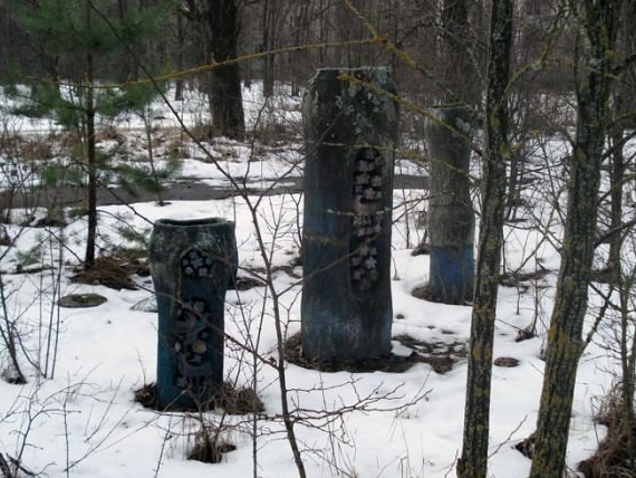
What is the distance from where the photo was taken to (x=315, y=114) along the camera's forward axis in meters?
4.16

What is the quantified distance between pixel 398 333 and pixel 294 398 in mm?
1337

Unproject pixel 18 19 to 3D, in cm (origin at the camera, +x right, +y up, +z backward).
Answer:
(-245, 179, -586)

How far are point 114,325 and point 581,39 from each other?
3.80 meters

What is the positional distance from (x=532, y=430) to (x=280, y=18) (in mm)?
22946

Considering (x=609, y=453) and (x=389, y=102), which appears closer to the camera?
(x=609, y=453)

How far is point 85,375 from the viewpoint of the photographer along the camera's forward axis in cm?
402

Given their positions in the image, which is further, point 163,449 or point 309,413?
point 309,413

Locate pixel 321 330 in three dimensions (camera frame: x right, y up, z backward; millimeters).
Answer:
(24, -550, -4358)

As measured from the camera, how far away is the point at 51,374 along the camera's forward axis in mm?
3991

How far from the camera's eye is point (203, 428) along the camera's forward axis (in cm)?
309

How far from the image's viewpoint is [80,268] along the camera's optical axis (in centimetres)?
616

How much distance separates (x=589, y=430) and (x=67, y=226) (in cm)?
529

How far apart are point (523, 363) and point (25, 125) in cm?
1600

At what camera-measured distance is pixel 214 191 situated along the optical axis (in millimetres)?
9789

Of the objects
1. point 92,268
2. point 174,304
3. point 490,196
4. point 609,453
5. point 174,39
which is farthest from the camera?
point 174,39

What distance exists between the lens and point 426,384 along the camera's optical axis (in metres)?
4.06

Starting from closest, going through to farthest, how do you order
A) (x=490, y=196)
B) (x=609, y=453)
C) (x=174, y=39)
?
(x=490, y=196) < (x=609, y=453) < (x=174, y=39)

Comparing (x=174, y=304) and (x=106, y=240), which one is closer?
(x=174, y=304)

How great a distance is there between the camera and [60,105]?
5685 mm

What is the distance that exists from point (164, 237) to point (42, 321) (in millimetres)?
1845

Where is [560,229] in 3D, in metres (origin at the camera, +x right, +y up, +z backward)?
(2.58, 0.10, -7.58)

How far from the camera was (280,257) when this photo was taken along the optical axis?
6.80m
